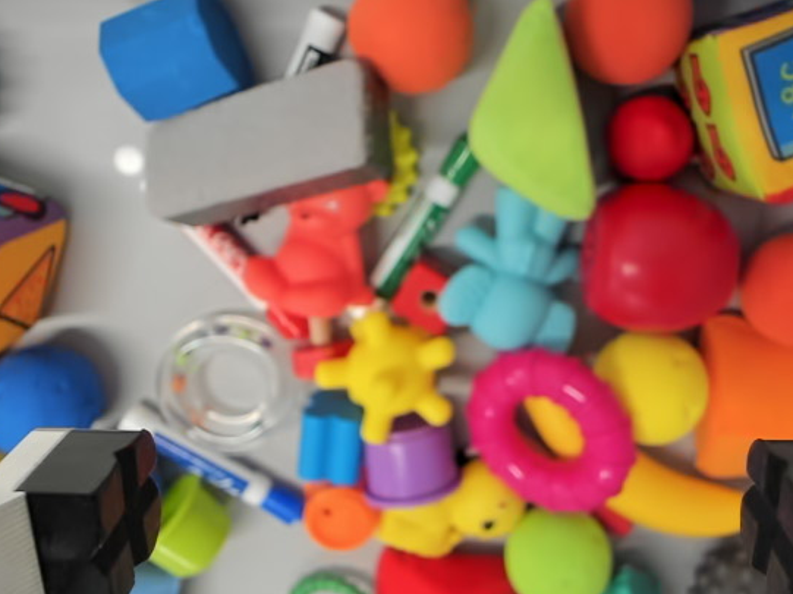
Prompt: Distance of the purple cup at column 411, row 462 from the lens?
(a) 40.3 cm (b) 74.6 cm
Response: a

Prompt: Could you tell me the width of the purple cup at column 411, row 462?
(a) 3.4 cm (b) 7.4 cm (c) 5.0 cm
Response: c

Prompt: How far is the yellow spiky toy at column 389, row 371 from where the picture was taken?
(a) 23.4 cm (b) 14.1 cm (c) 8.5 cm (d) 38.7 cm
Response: d

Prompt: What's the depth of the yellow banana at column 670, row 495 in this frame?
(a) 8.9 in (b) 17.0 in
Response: b

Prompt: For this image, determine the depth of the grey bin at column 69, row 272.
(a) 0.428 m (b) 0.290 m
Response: a

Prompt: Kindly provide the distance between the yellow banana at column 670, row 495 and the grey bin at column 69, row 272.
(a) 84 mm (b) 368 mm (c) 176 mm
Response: b

